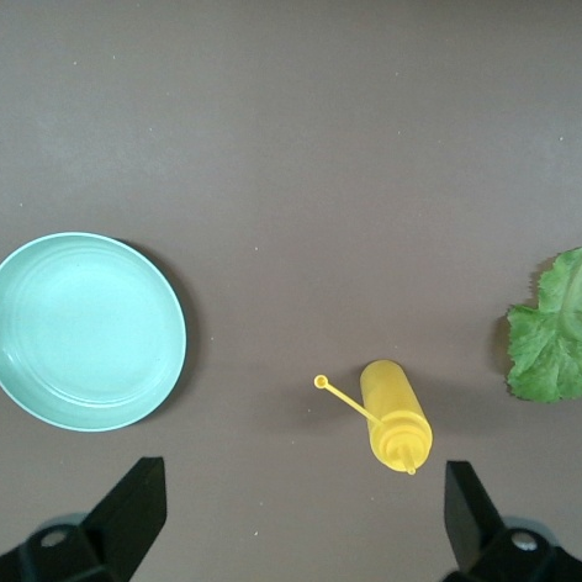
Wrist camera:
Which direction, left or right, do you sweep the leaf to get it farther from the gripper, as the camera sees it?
Right.
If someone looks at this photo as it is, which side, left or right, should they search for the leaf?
Right.
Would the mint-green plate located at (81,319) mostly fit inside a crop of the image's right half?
No.
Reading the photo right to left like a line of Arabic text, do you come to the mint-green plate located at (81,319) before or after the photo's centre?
After.
